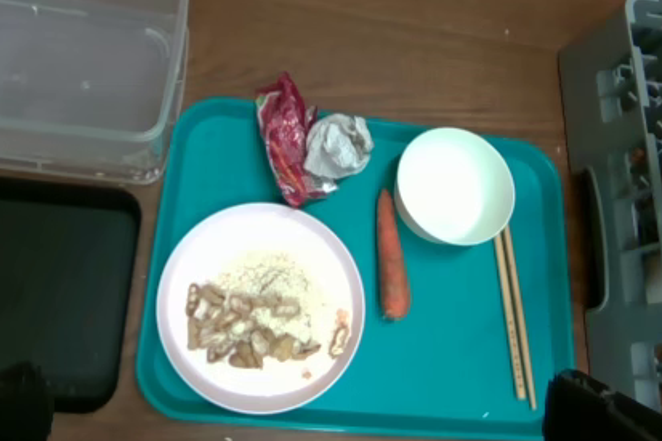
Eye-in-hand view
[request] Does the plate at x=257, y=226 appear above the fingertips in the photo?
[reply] yes
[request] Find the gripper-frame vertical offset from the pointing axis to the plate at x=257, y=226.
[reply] 16.1 centimeters down
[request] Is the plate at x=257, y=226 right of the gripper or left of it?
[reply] left
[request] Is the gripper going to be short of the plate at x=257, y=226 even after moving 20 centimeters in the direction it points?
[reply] yes
